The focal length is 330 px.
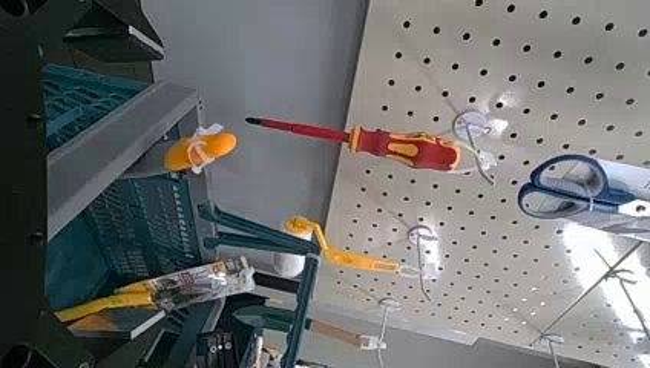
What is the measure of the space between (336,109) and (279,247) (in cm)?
18.5

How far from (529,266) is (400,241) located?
0.613ft

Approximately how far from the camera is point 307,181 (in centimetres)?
48.8

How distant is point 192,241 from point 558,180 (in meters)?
0.36

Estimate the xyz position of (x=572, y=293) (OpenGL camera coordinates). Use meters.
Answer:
(0.368, -0.159, -0.494)

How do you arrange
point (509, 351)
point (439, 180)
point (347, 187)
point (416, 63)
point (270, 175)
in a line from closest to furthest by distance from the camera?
1. point (416, 63)
2. point (439, 180)
3. point (347, 187)
4. point (270, 175)
5. point (509, 351)

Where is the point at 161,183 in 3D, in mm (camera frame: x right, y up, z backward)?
(-154, 4, -308)

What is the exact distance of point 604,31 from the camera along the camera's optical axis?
0.30m

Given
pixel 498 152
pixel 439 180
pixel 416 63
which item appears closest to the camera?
pixel 416 63

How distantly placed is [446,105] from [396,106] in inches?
2.11

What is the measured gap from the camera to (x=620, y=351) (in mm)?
557

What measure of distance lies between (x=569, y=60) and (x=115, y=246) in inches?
20.54

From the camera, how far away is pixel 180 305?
0.39m

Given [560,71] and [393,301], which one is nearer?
[560,71]

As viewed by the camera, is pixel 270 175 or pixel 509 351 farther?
pixel 509 351

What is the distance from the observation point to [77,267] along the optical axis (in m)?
0.37

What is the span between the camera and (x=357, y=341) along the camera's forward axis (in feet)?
1.72

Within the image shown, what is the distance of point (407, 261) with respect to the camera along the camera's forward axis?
510mm

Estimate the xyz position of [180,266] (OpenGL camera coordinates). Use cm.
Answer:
(-17.5, -9.3, -39.4)

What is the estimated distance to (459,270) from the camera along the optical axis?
19.78 inches

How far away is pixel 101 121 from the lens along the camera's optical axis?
193mm

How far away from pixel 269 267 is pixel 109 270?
25.3 centimetres

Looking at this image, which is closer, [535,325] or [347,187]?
[347,187]
